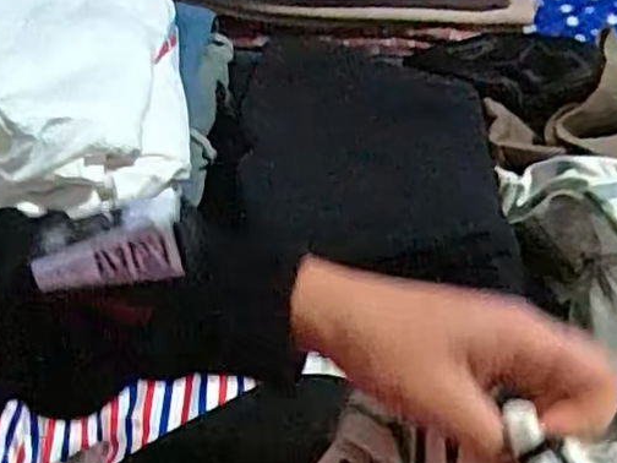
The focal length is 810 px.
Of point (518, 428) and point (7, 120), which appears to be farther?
point (7, 120)

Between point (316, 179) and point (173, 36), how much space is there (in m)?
0.26

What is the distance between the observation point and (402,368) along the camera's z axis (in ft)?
1.08

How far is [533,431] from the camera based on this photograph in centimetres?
32.2

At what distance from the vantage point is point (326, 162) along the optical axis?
923 millimetres

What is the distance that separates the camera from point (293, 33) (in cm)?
90.6

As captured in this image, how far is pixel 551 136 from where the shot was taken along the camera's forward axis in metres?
0.79

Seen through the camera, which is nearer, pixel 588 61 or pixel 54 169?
pixel 54 169

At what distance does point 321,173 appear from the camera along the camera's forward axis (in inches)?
36.05

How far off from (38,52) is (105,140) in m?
0.13

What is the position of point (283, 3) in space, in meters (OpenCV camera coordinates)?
(-0.027, -0.251, 0.883)

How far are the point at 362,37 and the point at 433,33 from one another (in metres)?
0.08

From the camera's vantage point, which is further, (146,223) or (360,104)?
(360,104)

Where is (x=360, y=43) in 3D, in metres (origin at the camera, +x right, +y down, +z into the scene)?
(0.058, -0.212, 0.916)

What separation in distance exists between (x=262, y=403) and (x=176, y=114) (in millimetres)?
259

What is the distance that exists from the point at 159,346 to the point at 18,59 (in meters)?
0.34

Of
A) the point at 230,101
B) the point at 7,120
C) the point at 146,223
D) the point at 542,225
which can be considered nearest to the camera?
the point at 146,223

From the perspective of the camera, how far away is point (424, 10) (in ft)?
2.94

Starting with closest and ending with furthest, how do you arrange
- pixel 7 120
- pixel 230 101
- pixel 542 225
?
pixel 7 120
pixel 542 225
pixel 230 101

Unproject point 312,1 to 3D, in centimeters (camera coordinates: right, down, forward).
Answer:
(0.5, -25.4, 89.0)

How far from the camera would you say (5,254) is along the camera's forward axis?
0.36 metres

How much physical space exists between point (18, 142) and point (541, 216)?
414 mm

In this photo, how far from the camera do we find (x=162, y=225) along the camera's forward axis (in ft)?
1.04
